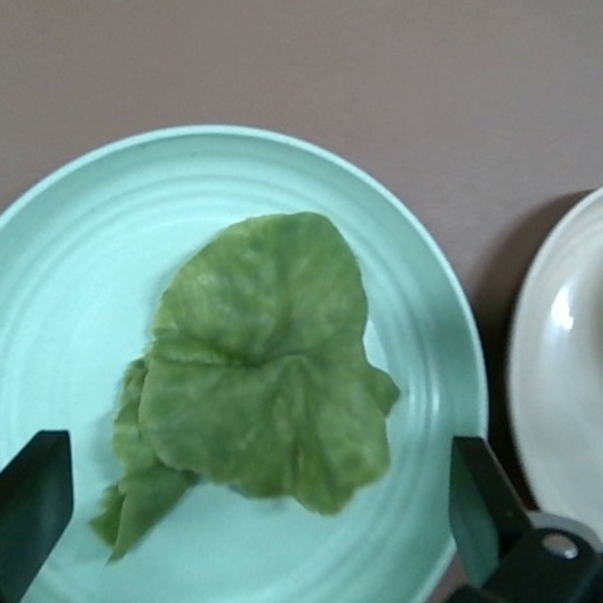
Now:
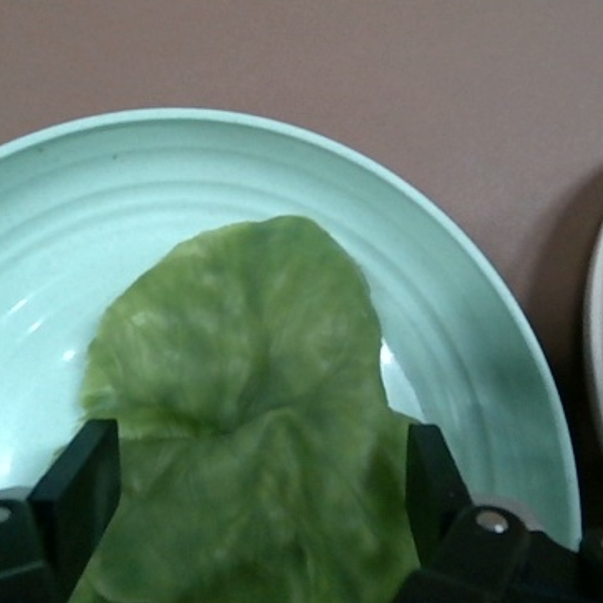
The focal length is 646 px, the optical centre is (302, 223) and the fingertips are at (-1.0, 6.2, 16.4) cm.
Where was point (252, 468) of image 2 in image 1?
[272, 392]
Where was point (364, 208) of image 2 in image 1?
[367, 215]
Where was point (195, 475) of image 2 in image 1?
[232, 392]
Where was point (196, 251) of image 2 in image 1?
[243, 232]
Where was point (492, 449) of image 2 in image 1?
[432, 396]
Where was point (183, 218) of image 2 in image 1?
[234, 204]
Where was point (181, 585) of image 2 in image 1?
[215, 461]
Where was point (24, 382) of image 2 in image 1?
[111, 311]
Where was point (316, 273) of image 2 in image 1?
[329, 261]
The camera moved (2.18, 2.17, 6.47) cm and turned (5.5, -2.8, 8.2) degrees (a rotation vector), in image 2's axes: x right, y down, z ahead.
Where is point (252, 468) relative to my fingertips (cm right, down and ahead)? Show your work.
In image 1: (272, 392)
Lens distortion: small
Corrected for the turn = (272, 392) rotated by (-5.5, 2.8, -8.2) degrees = (333, 460)
Parallax in x = 333 − 252 = 81 px
Pixels from centre = 333 − 302 = 31 px
Depth = (focal length × move right − pixels from centre × move ahead) / parallax = (646 × 2.18 − 31 × 6.47) / 81 = (1408.28 − 200.57) / 81 = 1207.71 / 81 = 14.9 cm
Right of the camera = (x − centre x) × depth / focal length = (252 − 302) × 14.9 / 646 = -1.2 cm
Down from the camera = (y − centre y) × depth / focal length = (468 − 223) × 14.9 / 646 = 5.7 cm
From the fingertips = (right, down, depth) − fingertips = (-1.2, 5.7, 14.9) − (-1.0, 6.2, 16.4) = (-0.2, -0.5, -1.5) cm
Is that point where the fingertips would close? yes
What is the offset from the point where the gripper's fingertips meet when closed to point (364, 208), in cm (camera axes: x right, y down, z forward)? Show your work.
In image 1: (367, 215)
Lens distortion: small
Corrected for the turn = (367, 215) rotated by (-5.5, 2.8, -8.2) degrees = (402, 266)
Parallax in y = 266 − 208 = 58 px
Pixels from centre = 266 − 223 = 43 px
Depth = (focal length × move down − pixels from centre × move ahead) / parallax = (646 × 2.17 − 43 × 6.47) / 58 = (1401.82 − 278.21) / 58 = 1123.61 / 58 = 19.4 cm
Right of the camera = (x − centre x) × depth / focal length = (364 − 302) × 19.4 / 646 = 1.9 cm
Down from the camera = (y − centre y) × depth / focal length = (208 − 223) × 19.4 / 646 = -0.5 cm
From the fingertips = (right, down, depth) − fingertips = (1.9, -0.5, 19.4) − (-1.0, 6.2, 16.4) = (2.9, -6.7, 3.0) cm
Is that point where the fingertips would close? no
